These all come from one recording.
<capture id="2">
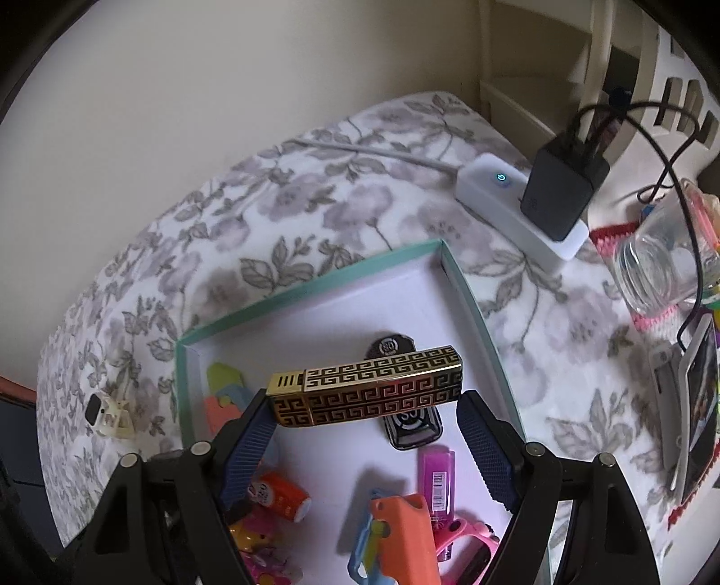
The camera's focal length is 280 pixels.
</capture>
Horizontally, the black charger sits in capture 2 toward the right.
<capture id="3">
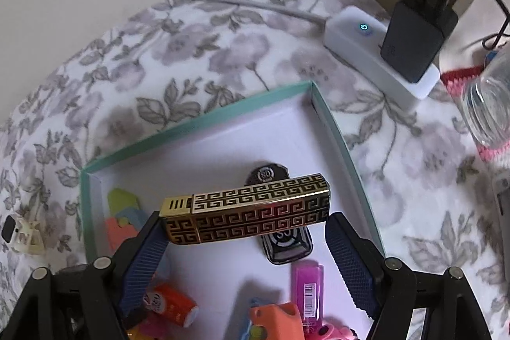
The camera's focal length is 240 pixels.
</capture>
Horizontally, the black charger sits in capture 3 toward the right.
